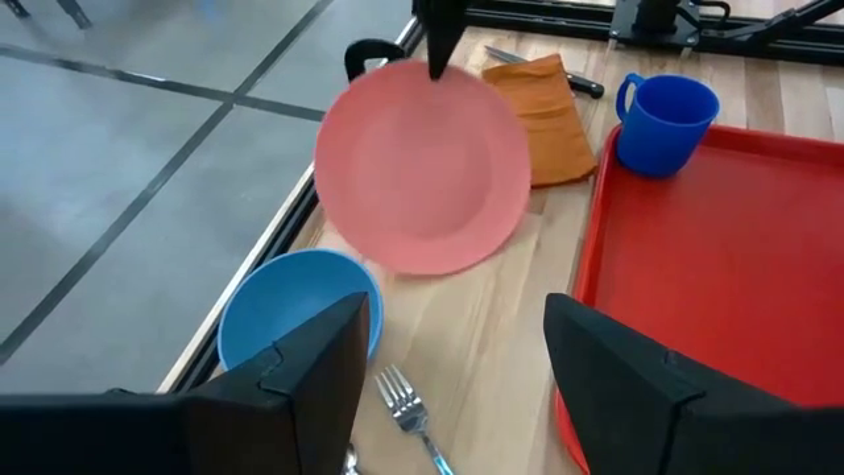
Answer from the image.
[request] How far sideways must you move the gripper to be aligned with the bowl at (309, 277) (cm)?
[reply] left by 13.0 cm
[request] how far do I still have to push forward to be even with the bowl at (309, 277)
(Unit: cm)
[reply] 30.3 cm
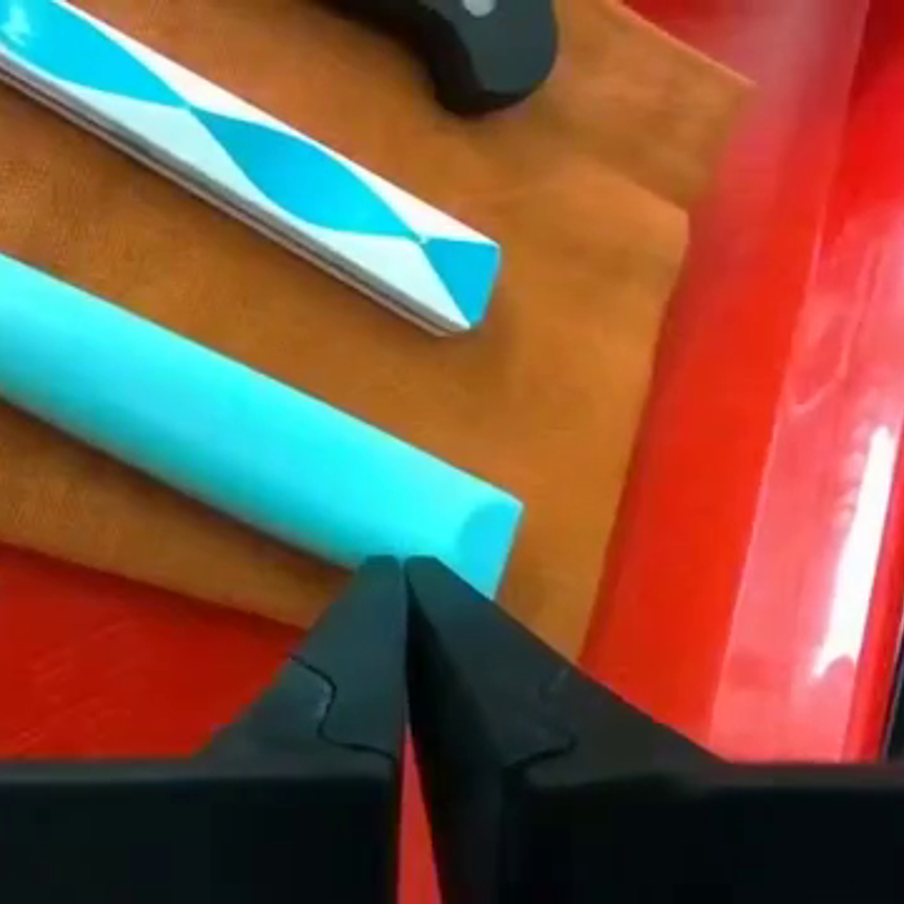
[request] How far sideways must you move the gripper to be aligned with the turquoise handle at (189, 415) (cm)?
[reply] left by 3.0 cm
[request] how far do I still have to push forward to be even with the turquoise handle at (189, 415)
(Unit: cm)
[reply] 0.7 cm
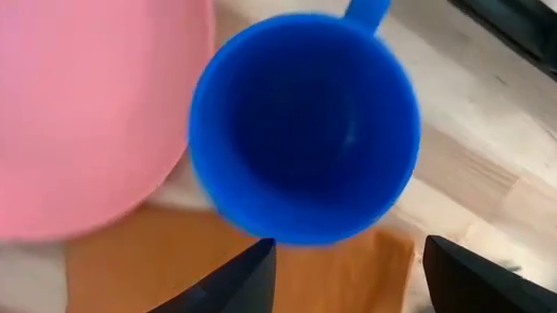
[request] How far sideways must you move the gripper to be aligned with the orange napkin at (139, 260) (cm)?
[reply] left by 12.7 cm
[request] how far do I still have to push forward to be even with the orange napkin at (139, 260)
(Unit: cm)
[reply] 9.6 cm
